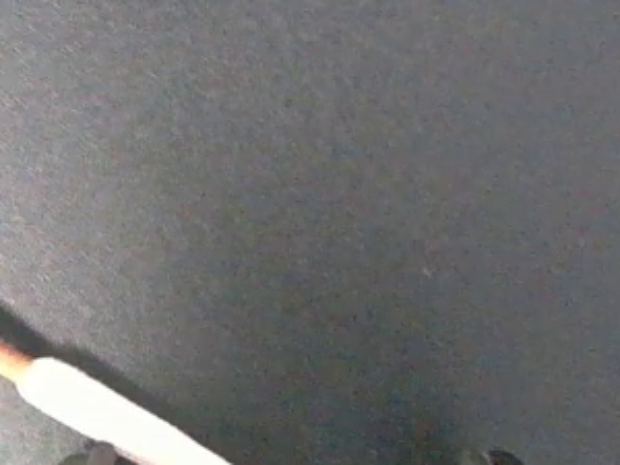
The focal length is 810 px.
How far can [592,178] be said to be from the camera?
3.84 inches

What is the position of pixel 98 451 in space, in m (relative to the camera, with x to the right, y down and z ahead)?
(-0.024, 0.025, 0.090)

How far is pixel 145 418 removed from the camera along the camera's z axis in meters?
0.10

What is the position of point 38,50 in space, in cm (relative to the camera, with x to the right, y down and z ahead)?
(-3.0, -2.0, 8.8)

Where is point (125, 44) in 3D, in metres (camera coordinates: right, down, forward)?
(-0.021, -0.021, 0.089)

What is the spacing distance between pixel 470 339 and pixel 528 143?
0.02 metres

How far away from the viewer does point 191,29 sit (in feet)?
0.29

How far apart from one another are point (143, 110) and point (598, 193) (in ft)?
0.18

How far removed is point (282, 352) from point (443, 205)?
0.084 ft

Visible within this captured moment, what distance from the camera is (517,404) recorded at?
101mm

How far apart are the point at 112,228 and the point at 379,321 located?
0.03m

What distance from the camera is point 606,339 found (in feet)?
0.33

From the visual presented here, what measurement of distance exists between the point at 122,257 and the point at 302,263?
2.1cm

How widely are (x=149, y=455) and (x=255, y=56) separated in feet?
0.16

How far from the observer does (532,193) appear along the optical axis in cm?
9.7

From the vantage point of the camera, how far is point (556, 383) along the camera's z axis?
102 millimetres

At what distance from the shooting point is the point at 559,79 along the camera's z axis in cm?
9.5

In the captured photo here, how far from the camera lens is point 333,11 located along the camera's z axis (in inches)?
3.57
